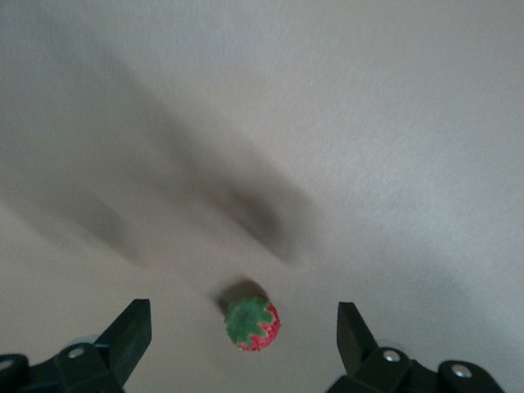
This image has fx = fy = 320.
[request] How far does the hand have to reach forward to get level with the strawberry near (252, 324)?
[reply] 0.018 metres forward.
